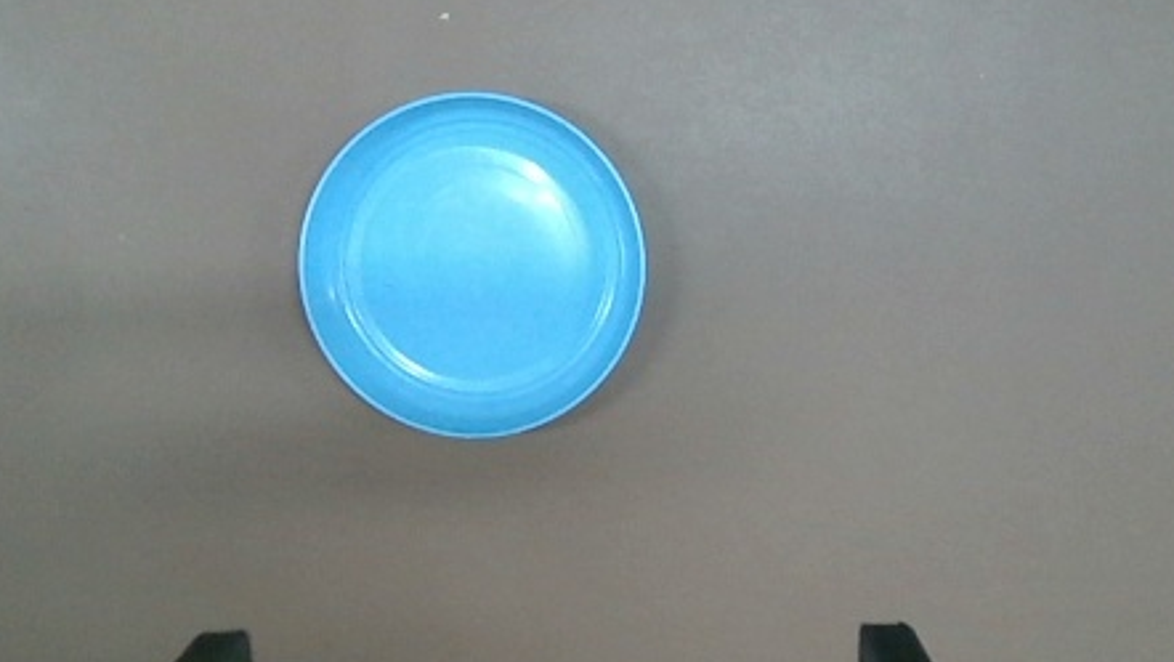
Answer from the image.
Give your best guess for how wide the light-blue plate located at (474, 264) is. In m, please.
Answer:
0.196 metres, roughly.
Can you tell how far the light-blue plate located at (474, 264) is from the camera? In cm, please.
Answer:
I'd estimate 59.7 centimetres.
